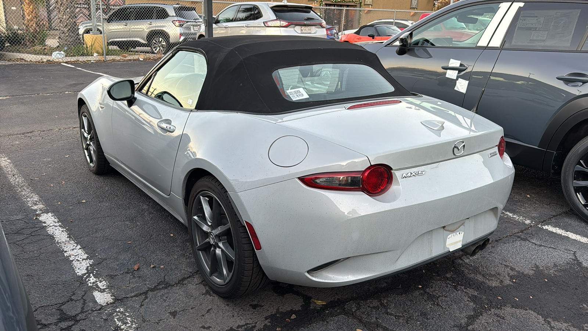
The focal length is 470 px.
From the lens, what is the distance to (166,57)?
3.73 meters

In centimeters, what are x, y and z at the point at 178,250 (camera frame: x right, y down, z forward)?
(-81, 60, 333)

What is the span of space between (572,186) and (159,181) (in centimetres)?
325

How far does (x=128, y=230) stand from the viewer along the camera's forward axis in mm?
3584

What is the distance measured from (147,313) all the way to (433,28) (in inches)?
156

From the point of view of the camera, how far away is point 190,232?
297cm

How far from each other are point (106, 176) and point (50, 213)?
92cm

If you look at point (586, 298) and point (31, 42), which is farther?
point (31, 42)

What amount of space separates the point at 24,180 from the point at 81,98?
3.11ft

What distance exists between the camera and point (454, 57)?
15.0 feet

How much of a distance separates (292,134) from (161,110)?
1287 mm

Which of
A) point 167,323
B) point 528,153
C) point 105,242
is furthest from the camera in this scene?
point 528,153

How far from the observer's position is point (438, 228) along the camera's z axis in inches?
96.4

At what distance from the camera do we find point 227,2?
15289mm

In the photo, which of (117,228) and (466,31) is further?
(466,31)

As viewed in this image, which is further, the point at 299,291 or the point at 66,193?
the point at 66,193

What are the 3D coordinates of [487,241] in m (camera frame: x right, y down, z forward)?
(1.15, 0.45, 2.80)

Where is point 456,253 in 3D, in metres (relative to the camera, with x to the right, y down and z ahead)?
(1.15, 0.63, 3.35)

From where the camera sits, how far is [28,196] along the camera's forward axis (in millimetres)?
4148

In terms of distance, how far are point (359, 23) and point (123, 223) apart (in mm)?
21363

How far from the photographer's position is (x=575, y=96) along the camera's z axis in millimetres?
3709

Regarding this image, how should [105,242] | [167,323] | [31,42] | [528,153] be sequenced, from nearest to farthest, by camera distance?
1. [167,323]
2. [105,242]
3. [528,153]
4. [31,42]

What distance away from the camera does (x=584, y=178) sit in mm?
3865
